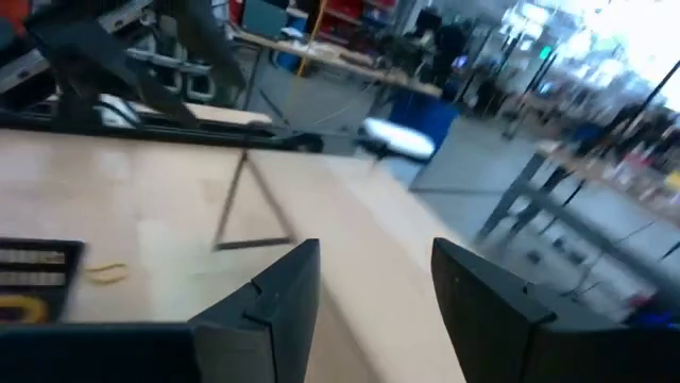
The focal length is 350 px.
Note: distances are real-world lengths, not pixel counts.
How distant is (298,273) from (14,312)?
1.139ft

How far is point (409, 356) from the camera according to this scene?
0.23 metres

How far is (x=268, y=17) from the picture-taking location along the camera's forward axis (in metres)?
1.99

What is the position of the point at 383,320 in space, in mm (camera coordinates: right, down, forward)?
(30, 91, 246)

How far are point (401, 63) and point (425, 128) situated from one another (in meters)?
0.61

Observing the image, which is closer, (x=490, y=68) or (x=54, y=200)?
(x=54, y=200)

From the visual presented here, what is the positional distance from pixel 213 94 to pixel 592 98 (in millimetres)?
4421

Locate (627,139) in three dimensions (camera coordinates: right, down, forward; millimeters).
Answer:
(1927, -357, 2301)

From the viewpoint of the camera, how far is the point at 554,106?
14.682ft

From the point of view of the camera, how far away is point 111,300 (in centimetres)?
33.5

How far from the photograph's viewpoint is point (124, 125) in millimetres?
557

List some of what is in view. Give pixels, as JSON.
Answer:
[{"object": "yellowish band", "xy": [107, 272]}]

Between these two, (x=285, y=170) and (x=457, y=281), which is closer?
(x=457, y=281)

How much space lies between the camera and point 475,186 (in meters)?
3.25

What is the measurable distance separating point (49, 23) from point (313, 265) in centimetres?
21.3

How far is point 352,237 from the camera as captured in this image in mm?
316

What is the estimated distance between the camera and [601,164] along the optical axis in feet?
7.19

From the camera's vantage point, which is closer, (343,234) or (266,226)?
(343,234)
